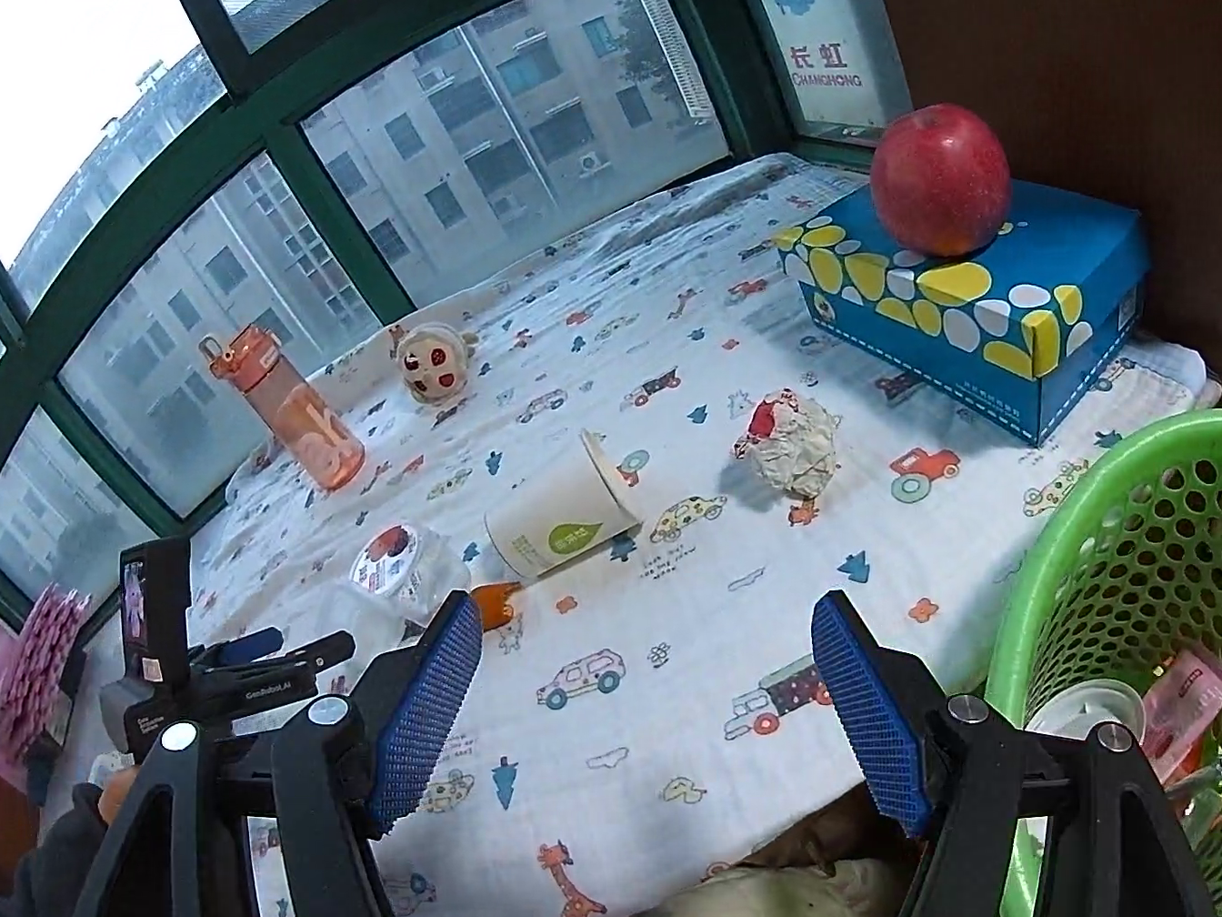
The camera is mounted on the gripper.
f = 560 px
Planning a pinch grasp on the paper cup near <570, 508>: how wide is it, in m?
About 0.055 metres.
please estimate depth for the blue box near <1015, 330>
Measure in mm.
Depth: 217 millimetres.
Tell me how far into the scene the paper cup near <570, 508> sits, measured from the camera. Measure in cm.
Depth: 32.3 centimetres.
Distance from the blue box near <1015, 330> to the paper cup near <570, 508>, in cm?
Straight line: 25.8 centimetres.
